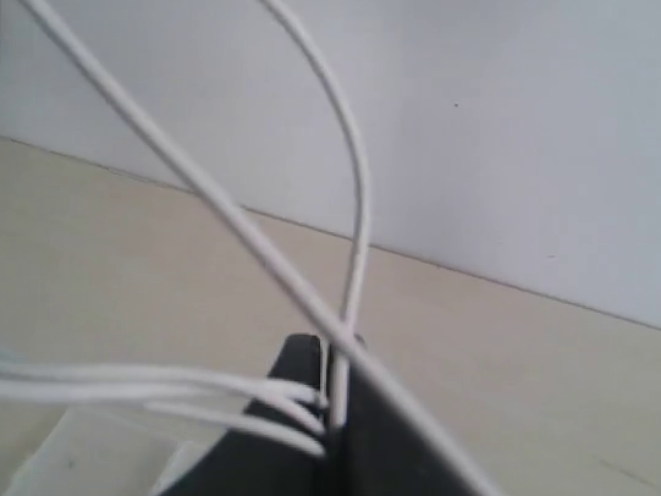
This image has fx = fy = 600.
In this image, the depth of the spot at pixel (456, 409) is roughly 453 mm.
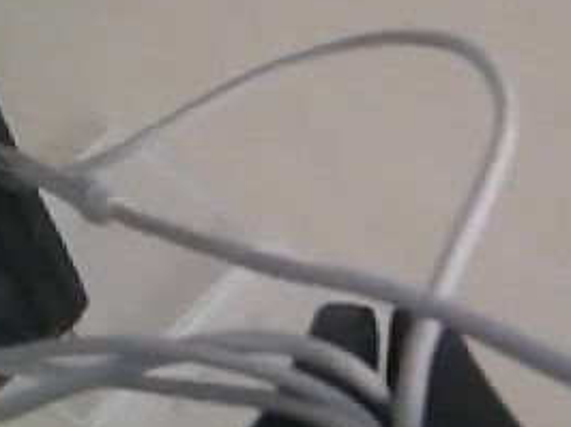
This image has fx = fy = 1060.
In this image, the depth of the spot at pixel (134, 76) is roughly 536 mm.
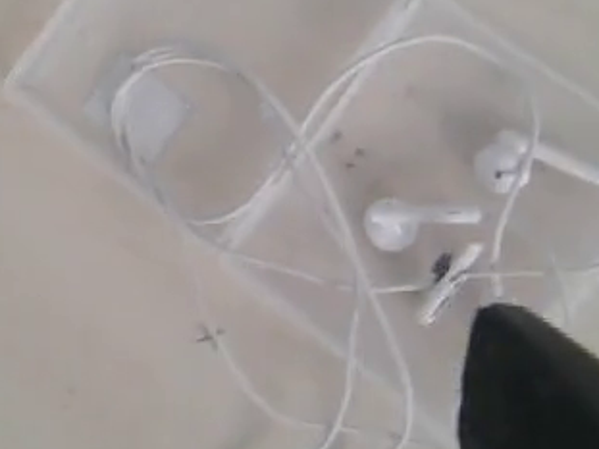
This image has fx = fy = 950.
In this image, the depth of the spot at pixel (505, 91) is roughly 303 mm.
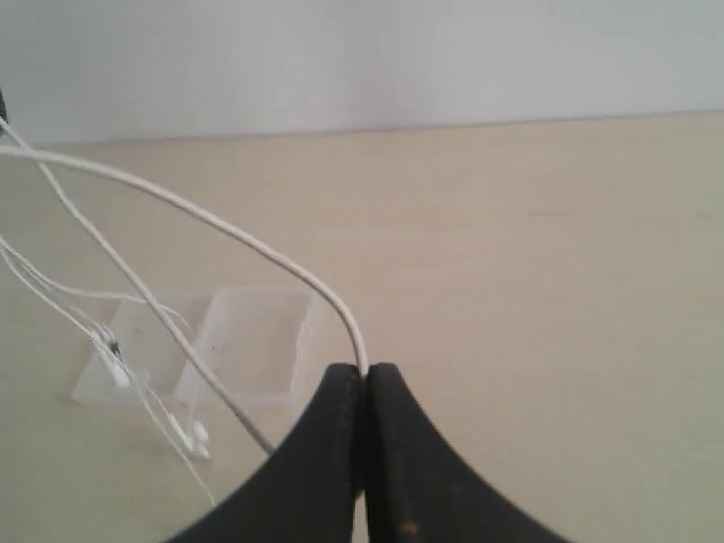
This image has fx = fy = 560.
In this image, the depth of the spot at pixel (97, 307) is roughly 533 mm.
